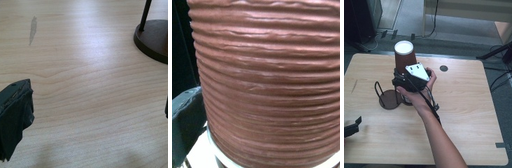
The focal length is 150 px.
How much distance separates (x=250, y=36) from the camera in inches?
1.64

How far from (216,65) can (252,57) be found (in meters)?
0.013

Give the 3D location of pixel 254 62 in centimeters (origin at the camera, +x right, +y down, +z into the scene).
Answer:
(0.0, -0.6, 4.3)

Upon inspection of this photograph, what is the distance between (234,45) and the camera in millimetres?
44

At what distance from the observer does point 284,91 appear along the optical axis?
0.149 ft

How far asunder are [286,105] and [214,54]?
2.7 cm

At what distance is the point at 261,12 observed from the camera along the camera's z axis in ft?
0.130

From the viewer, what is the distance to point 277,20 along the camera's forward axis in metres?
0.040

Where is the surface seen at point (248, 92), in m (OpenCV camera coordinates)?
(-0.002, 0.003, 0.047)

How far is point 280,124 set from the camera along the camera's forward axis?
0.162 ft

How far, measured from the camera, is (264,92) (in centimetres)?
4.6

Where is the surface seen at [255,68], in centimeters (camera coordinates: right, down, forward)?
(0.0, -0.4, 4.4)

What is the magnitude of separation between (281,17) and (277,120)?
1.21 inches

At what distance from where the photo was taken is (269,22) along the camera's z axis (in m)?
0.040

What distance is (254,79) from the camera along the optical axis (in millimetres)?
45
